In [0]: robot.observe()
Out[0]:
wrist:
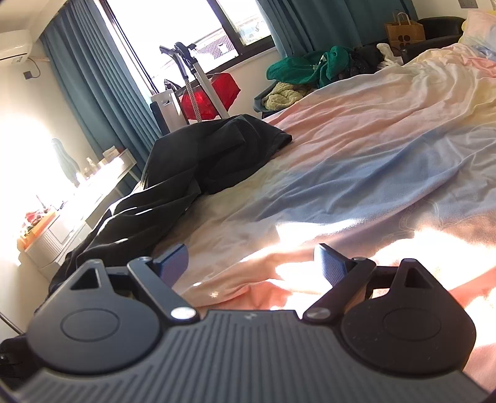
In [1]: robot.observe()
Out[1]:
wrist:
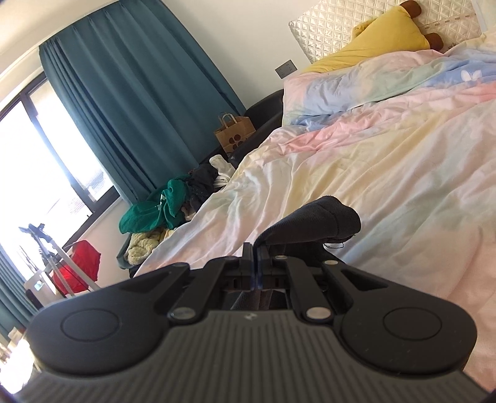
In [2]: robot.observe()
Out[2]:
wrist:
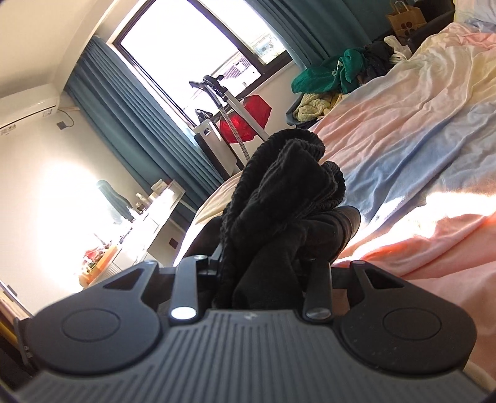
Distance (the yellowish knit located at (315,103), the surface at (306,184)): 150.1 centimetres
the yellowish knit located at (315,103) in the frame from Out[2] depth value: 142.2 centimetres
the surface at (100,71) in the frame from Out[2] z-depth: 167.3 centimetres
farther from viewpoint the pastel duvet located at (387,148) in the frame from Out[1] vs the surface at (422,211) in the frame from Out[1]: the pastel duvet located at (387,148) in the frame from Out[1]
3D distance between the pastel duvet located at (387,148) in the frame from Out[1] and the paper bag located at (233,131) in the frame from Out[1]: 136.2 centimetres
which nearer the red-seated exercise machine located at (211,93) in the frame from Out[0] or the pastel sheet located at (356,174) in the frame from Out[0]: the pastel sheet
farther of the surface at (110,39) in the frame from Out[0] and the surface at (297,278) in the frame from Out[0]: the surface at (110,39) in the frame from Out[0]
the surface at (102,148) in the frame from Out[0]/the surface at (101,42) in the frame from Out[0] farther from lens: the surface at (102,148) in the frame from Out[0]
